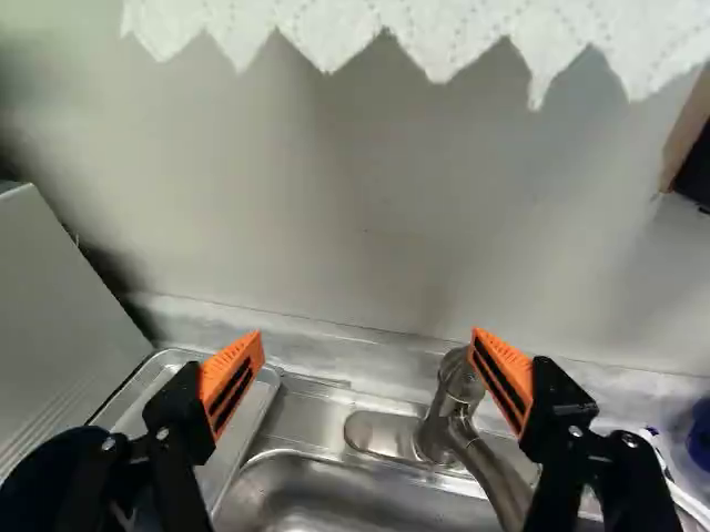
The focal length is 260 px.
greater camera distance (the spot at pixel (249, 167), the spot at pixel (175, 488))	The spot at pixel (249, 167)
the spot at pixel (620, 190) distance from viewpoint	232 millimetres
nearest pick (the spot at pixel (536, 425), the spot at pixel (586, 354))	The spot at pixel (536, 425)
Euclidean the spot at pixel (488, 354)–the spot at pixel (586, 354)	319 millimetres
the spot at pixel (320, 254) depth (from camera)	345 millimetres
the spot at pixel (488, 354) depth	154 millimetres
